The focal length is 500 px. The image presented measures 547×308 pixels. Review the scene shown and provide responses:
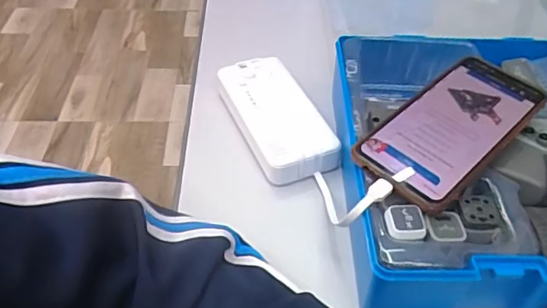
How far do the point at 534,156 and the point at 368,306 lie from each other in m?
0.167

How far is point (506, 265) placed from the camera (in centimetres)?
30.1

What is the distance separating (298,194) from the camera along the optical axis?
1.368ft

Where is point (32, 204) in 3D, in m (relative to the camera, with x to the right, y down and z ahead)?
(-0.122, 0.026, 0.256)

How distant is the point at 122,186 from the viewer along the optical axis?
0.285 meters

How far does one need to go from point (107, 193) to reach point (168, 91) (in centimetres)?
123.6

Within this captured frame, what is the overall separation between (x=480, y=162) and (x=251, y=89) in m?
0.222

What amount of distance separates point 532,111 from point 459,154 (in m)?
0.078

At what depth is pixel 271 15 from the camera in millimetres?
804

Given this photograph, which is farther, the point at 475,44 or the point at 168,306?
the point at 475,44

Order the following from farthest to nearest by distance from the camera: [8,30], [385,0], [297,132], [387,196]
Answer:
[8,30]
[385,0]
[297,132]
[387,196]

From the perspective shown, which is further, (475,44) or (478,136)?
(475,44)

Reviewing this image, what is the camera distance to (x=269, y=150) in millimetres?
413

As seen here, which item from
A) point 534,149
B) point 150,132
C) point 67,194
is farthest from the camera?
point 150,132

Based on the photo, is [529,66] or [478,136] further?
[529,66]

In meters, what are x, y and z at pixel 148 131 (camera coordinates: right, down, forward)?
(-0.348, -0.063, 1.394)

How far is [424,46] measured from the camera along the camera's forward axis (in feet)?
1.523

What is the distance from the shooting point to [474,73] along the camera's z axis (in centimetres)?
40.1

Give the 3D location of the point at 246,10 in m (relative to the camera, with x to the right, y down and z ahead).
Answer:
(-0.046, -0.244, 0.846)

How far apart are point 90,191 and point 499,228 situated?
252 mm

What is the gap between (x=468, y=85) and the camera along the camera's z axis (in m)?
0.392

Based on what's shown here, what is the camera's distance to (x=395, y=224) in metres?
0.314

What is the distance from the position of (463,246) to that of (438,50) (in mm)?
224
